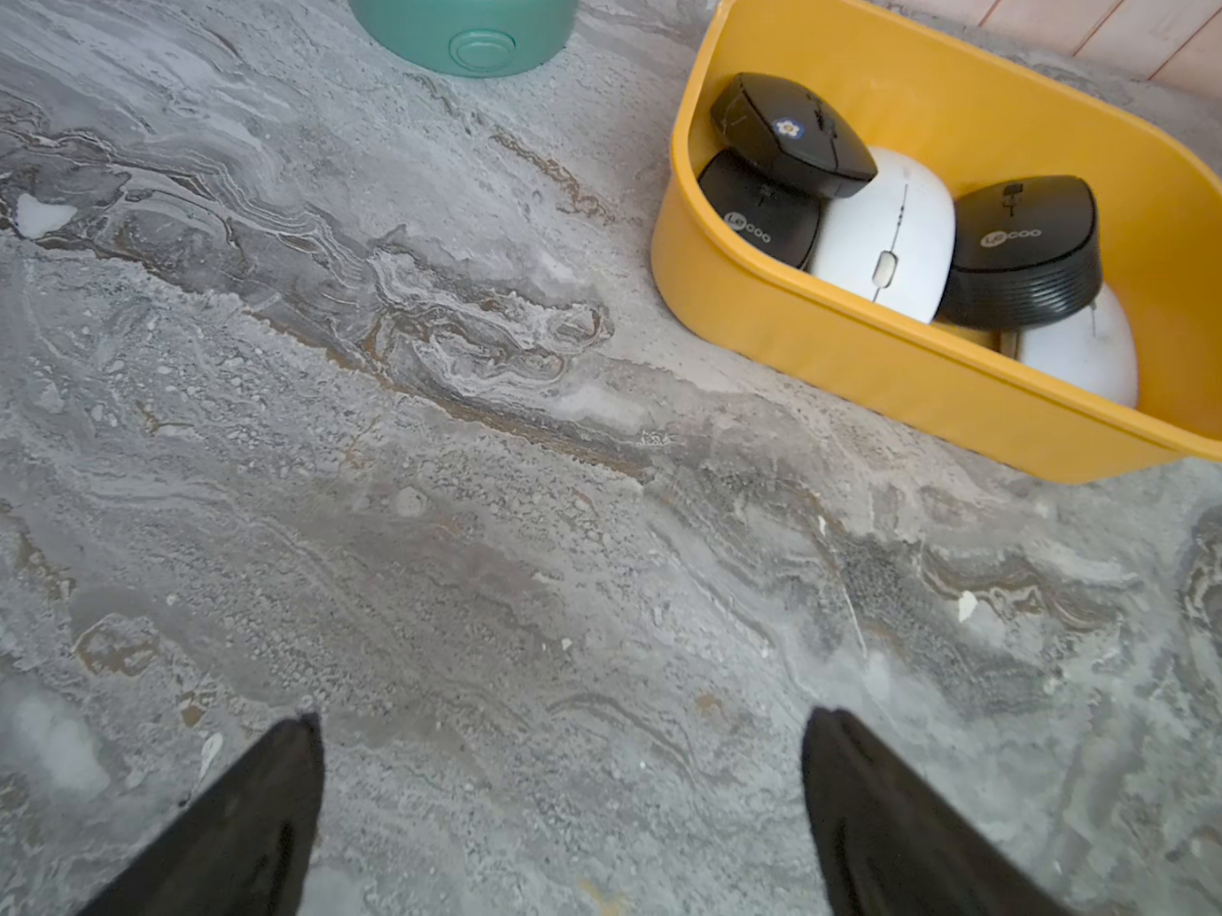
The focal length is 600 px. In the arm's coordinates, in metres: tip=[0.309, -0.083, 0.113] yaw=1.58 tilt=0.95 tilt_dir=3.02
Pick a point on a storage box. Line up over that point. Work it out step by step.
Storage box: pixel (879, 369)
Where the gripper would land: (505, 726)
Gap right in the image ≈ 0.135 m
Gap up in the image ≈ 0.113 m
Image right, in the arm's axes = (cos(yaw), sin(yaw)) = (cos(1.58), sin(1.58)) = (-0.009, 1.000)
Image up, in the arm's axes = (-sin(yaw), cos(yaw)) = (-1.000, -0.009)
Move = gap right × image right + gap up × image up = 0.135 × (-0.009, 1.000) + 0.113 × (-1.000, -0.009) = (-0.114, 0.134) m
Goal = tip + move = (0.309, -0.083) + (-0.114, 0.134) = (0.195, 0.051) m
Distance to move = √((-0.114)² + 0.134²) = 0.176 m
Lined up to begin with (within 0.02 m)? 0.176 ≥ 0.02, so no
